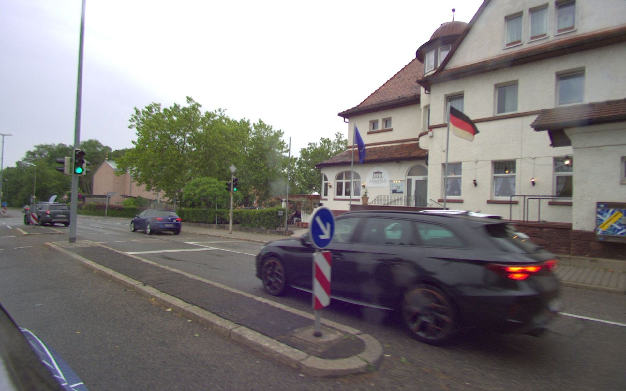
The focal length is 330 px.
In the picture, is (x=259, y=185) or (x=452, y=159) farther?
(x=259, y=185)

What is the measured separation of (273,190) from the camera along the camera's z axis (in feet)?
116

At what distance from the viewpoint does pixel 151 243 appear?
13.9 metres

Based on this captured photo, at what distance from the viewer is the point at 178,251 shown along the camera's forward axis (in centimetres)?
1138

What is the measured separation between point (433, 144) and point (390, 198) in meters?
3.98

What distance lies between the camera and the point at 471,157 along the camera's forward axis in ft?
51.4

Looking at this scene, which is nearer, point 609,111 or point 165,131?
point 609,111

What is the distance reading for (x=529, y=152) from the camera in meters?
14.0

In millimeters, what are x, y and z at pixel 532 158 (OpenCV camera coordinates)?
(9648, -1510, 13956)

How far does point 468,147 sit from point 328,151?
4089cm

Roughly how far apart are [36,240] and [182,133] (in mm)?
15811

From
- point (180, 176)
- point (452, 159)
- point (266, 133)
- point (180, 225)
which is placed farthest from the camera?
point (266, 133)

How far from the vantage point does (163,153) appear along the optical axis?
31526 mm

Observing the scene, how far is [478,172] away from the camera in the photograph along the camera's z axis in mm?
15429

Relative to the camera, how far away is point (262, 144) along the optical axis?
3899 cm

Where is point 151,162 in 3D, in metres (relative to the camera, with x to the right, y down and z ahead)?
(-13.03, -2.57, 26.97)

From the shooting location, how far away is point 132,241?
1481 cm

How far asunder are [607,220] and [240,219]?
17604mm

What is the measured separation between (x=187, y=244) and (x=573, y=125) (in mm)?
14114

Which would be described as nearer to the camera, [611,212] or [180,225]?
[611,212]

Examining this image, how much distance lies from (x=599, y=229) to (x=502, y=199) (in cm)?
609

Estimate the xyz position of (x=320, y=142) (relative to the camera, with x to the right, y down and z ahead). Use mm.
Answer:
(2310, -9058, 57944)

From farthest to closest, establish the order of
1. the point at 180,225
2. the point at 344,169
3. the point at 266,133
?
1. the point at 266,133
2. the point at 344,169
3. the point at 180,225
